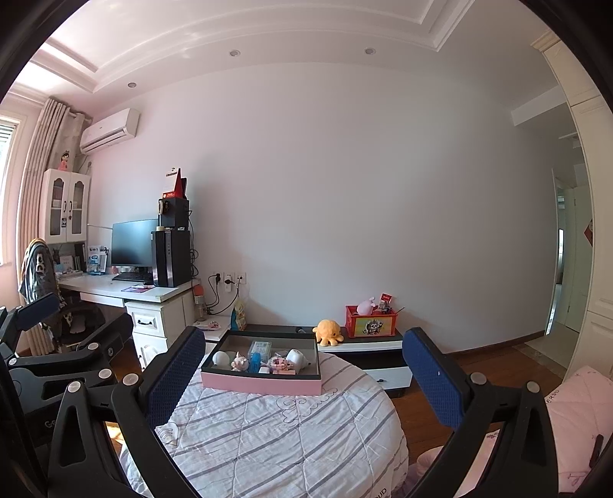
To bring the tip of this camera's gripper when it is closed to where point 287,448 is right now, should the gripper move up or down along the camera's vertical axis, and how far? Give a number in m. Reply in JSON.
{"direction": "down", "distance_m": 0.283}

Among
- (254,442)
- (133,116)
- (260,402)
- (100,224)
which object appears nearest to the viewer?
(254,442)

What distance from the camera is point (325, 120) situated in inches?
61.92

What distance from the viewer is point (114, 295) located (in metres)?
1.15

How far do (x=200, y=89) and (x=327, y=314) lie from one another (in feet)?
7.28

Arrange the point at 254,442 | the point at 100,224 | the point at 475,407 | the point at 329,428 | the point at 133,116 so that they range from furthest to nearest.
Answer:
the point at 100,224 → the point at 133,116 → the point at 329,428 → the point at 254,442 → the point at 475,407

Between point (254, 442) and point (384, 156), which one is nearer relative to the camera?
point (254, 442)

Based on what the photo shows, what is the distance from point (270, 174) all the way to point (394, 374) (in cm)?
161.2

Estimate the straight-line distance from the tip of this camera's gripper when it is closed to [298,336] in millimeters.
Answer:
607

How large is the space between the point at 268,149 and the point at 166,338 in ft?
4.81

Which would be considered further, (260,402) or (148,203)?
(148,203)

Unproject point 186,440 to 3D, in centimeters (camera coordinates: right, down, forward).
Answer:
(-20.7, 31.8, 29.3)

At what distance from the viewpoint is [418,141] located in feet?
5.15

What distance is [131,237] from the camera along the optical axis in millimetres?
1502

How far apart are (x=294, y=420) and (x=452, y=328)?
186.8 cm

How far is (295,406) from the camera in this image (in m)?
0.44

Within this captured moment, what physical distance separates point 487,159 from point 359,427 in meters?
2.41

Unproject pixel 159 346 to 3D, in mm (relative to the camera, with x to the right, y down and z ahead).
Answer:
(-862, 512, 1182)

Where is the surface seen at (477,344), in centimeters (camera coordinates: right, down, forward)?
(168.6, 79.1, 170.5)

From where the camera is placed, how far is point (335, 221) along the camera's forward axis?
1.63m

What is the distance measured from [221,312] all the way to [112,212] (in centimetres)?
145.4

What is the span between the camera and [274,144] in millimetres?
1595

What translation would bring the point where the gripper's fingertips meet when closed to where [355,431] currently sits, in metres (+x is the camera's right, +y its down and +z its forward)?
(0.099, 0.280, 0.221)

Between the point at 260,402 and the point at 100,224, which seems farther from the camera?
the point at 100,224

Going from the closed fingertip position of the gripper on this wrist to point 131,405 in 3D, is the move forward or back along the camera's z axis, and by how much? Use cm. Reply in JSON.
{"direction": "back", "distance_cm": 8.0}

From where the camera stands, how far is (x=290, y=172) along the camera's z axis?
161.1 centimetres

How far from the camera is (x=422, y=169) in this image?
1591 millimetres
